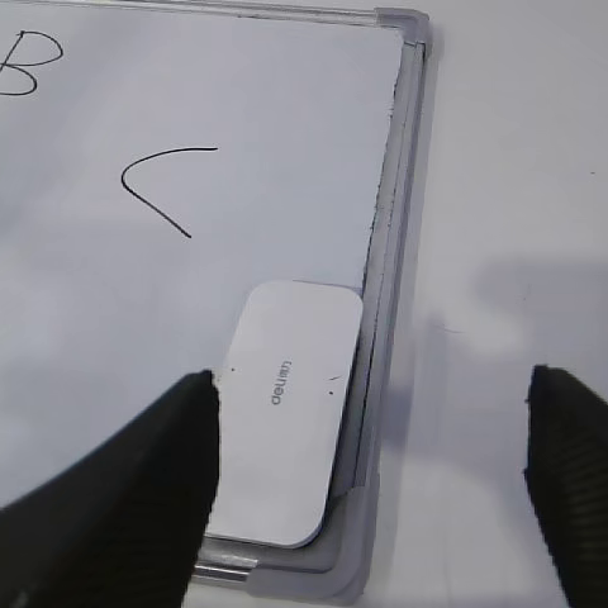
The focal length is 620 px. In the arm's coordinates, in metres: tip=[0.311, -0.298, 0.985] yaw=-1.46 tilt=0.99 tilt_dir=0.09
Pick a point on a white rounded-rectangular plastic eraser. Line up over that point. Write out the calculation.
White rounded-rectangular plastic eraser: at (285, 412)
Where the gripper would land: (350, 563)
Offset right in the image: about -0.031 m
Offset up in the image: about 0.063 m
Image right, in the arm's axes = (cos(yaw), sin(yaw)) = (cos(-1.46), sin(-1.46)) = (0.111, -0.994)
Image up, in the arm's axes = (-sin(yaw), cos(yaw)) = (0.994, 0.111)
Move = offset right * image right + offset up * image up = -0.031 * (0.111, -0.994) + 0.063 * (0.994, 0.111) = (0.059, 0.038) m
Goal = tip + move = (0.311, -0.298) + (0.059, 0.038) = (0.370, -0.260) m
Length of the move = sqrt(0.059^2 + 0.038^2) = 0.070 m
Lined up to begin with (within 0.02 m)? 0.070 >= 0.02, so no
